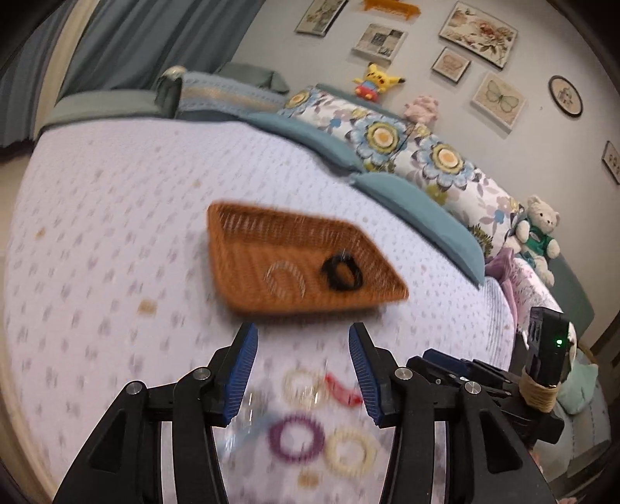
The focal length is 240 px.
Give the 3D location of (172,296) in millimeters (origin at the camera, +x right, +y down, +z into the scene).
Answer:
(-149, 34, 239)

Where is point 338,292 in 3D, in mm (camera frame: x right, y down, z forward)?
(49, 40, 352)

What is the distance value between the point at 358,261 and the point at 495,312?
0.552 meters

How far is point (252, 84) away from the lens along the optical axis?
1424 mm

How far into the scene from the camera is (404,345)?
0.344m

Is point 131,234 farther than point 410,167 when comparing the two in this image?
No

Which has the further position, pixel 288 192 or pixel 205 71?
pixel 205 71

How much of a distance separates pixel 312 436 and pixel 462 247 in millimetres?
816

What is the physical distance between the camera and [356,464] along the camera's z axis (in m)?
0.171

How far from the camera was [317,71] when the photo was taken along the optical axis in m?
1.294

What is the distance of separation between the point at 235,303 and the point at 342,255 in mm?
196

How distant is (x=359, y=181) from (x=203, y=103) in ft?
2.636

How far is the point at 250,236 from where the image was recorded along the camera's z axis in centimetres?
36.6

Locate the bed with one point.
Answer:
[97,217]

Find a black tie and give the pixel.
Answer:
(343,271)

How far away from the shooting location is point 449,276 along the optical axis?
664 millimetres

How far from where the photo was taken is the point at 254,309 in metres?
0.216

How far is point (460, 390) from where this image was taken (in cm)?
6.3
